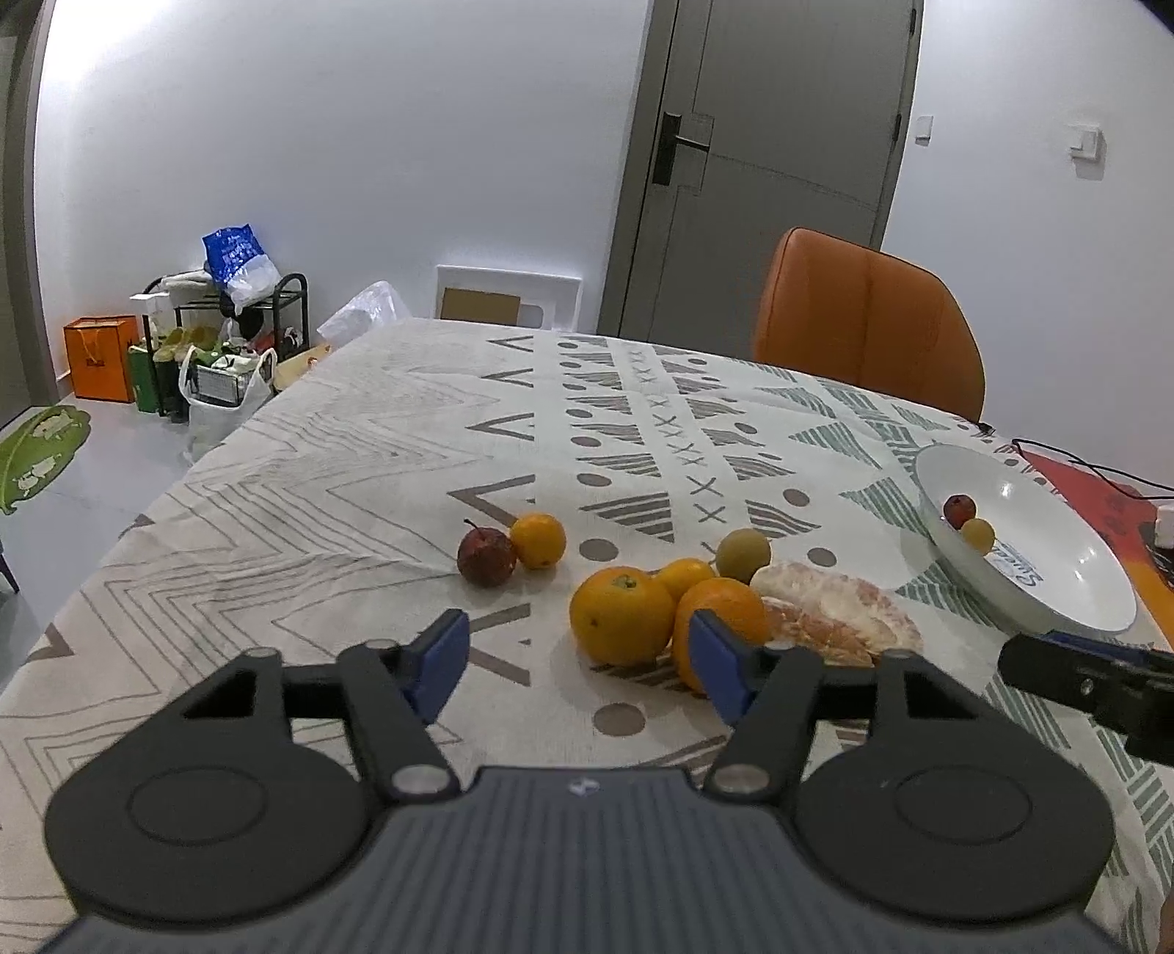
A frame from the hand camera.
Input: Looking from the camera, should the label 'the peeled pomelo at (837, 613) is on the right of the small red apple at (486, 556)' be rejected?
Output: No
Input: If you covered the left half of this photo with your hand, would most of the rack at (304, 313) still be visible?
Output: No
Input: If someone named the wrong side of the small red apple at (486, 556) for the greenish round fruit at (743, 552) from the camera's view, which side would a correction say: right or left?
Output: Right
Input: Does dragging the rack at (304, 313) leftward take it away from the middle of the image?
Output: Yes
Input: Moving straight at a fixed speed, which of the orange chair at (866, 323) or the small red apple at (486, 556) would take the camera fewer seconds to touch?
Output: The small red apple
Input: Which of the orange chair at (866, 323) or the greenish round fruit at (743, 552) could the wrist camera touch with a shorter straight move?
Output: The greenish round fruit
